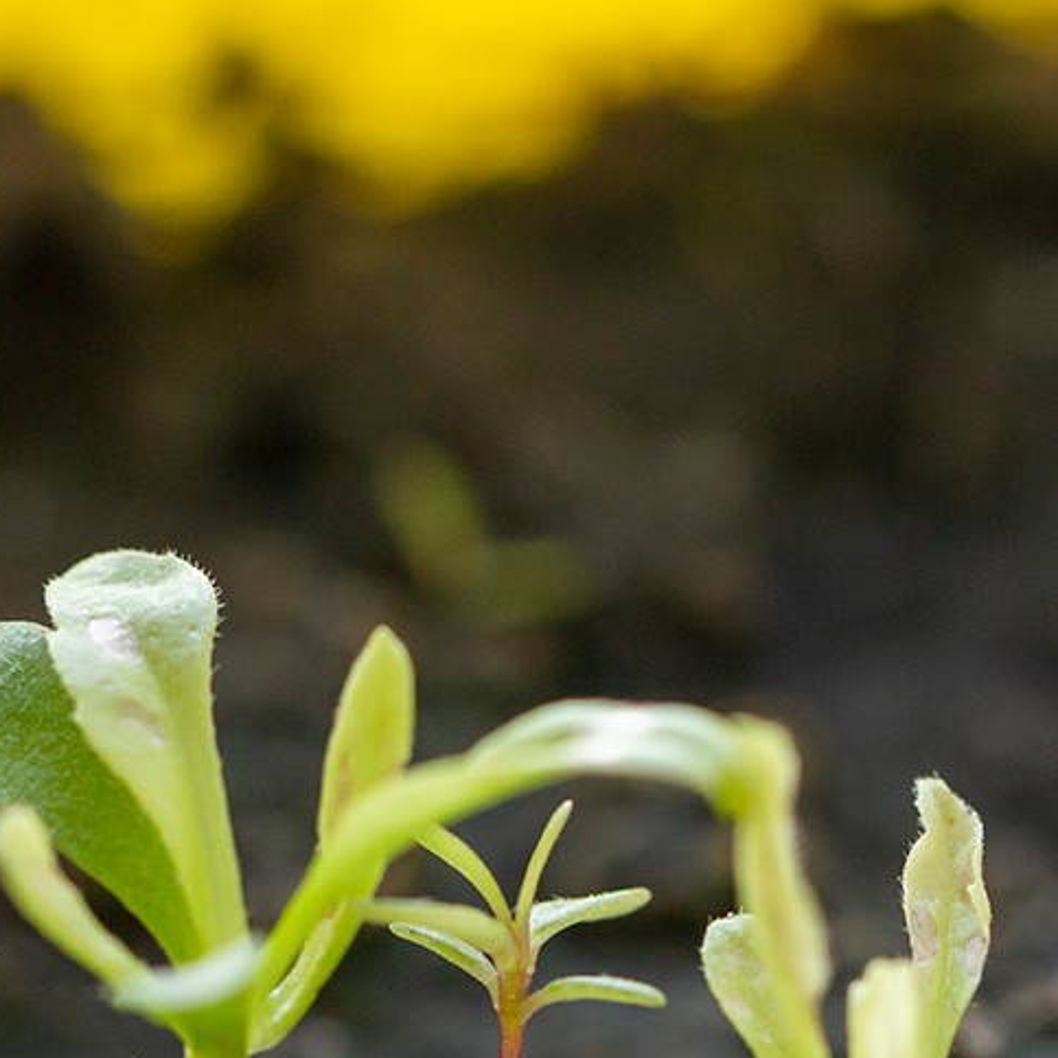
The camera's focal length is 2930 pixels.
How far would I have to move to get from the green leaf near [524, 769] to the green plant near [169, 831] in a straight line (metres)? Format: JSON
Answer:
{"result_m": 0.024}
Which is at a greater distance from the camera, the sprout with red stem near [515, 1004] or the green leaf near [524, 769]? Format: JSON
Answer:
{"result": "sprout with red stem"}
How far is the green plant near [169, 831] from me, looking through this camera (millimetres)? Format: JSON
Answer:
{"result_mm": 152}
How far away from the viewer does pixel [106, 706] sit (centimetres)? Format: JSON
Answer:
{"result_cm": 15.1}
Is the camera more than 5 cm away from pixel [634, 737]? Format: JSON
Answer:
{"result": true}
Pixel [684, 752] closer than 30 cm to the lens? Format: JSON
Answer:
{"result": true}
